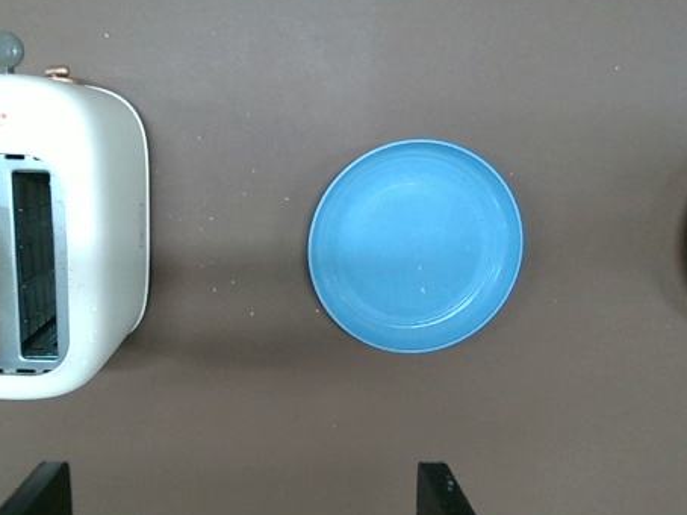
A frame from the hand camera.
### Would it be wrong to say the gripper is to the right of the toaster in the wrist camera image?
No.

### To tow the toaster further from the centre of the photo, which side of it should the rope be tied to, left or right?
Left.

